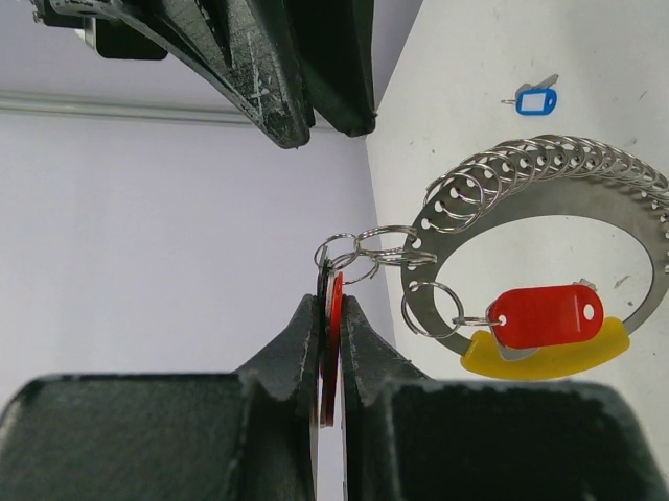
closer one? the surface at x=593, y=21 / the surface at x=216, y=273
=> The surface at x=593, y=21
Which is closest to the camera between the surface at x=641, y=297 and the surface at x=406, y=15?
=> The surface at x=641, y=297
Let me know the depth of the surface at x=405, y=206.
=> Around 67.9cm
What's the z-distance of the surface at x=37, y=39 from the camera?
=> Around 67.6cm
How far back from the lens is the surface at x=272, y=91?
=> Around 12.1cm
